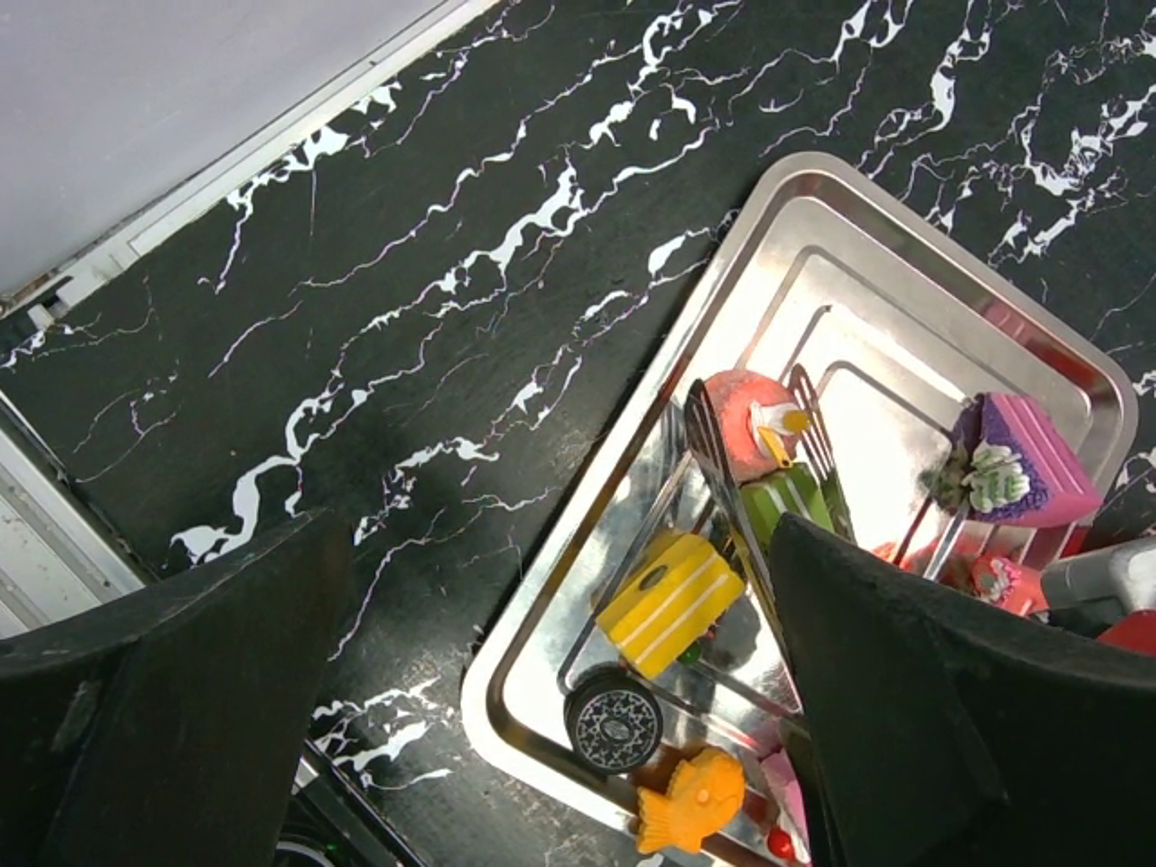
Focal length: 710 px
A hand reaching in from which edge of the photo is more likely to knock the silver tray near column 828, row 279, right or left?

right

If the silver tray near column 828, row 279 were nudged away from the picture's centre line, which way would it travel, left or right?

right

